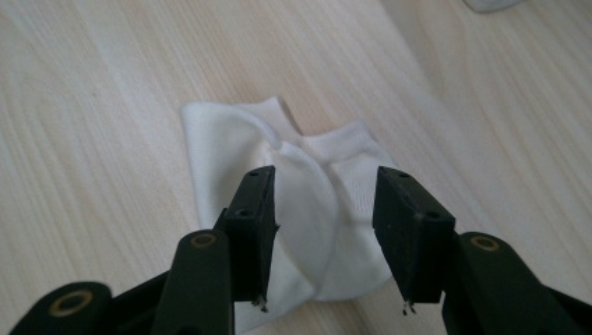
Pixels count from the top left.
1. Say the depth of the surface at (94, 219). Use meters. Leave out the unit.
0.139
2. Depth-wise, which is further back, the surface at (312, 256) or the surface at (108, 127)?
surface at (108, 127)
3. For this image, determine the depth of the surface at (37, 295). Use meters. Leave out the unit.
0.136
